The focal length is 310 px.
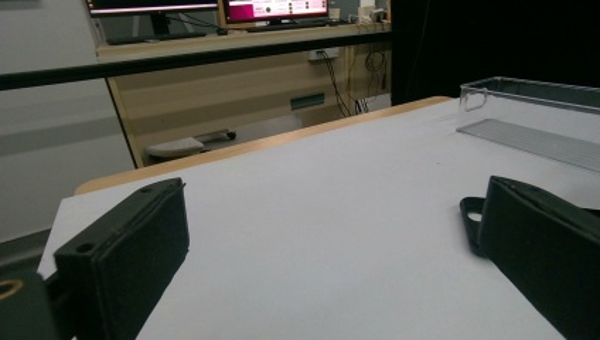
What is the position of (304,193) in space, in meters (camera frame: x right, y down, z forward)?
(0.005, 0.027, 0.361)

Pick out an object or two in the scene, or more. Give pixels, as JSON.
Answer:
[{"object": "clear plastic rectangular tray", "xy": [538, 118]}]

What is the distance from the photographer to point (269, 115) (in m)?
1.627

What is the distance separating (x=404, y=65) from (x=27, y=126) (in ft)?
5.309

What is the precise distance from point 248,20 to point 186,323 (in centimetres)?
181.0

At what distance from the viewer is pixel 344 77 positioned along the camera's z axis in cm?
173.3

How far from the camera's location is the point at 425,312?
0.683 ft

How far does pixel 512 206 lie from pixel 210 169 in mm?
400

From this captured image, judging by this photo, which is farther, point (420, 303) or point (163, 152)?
point (163, 152)

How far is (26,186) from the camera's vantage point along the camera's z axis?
1.199 metres

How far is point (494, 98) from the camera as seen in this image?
433 mm

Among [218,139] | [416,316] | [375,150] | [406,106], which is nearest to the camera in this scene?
[416,316]

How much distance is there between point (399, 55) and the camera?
59.31 inches

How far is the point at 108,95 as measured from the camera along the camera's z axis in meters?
1.226

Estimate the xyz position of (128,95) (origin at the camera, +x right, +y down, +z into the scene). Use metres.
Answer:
(-0.723, -0.312, 1.279)

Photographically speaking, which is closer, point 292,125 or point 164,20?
point 164,20

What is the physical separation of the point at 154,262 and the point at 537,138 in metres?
0.480

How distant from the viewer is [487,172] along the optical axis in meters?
0.374
